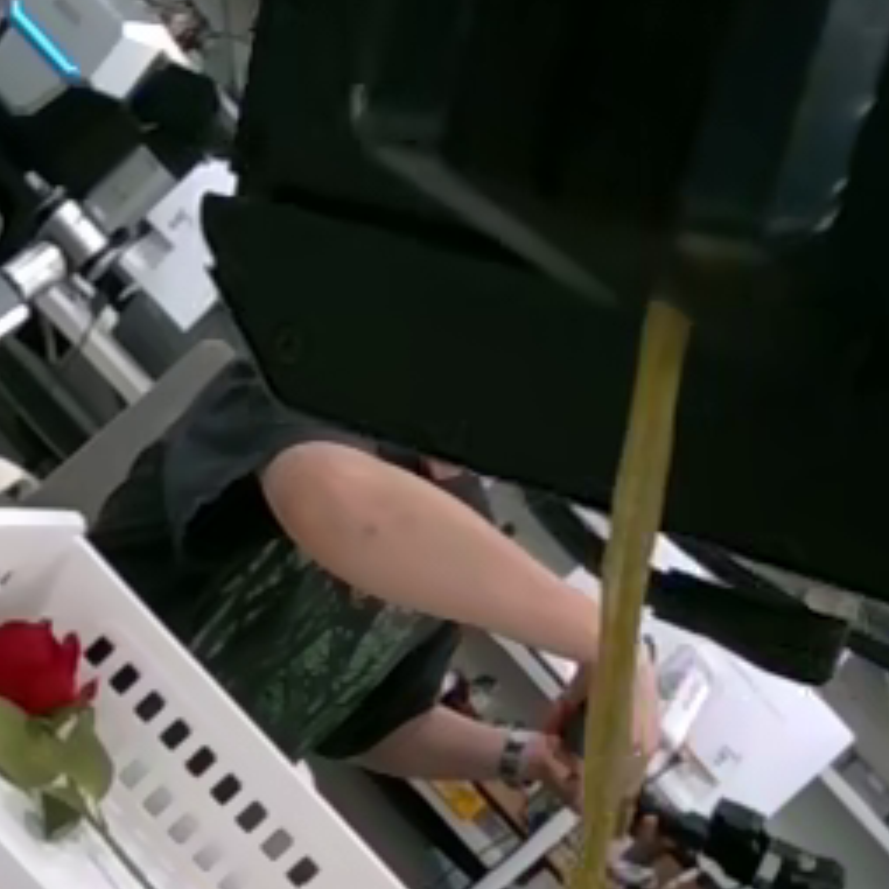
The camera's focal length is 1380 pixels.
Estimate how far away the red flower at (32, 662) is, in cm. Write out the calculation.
Actual span ≈ 5.4 cm
Edges: (25, 710), (39, 624)
Span in pixels = √((39 - 25)² + (710 - 624)²) = 87 px
Distance = focal length × actual span / span in pixels = 1380 × 5.4 / 87 = 85.7 cm
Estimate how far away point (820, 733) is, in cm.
314.4
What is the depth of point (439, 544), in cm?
102.7
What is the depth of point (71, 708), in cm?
83.8
